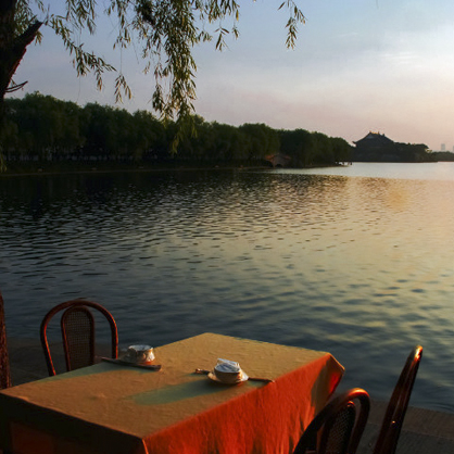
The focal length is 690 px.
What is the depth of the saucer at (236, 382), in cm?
354.7
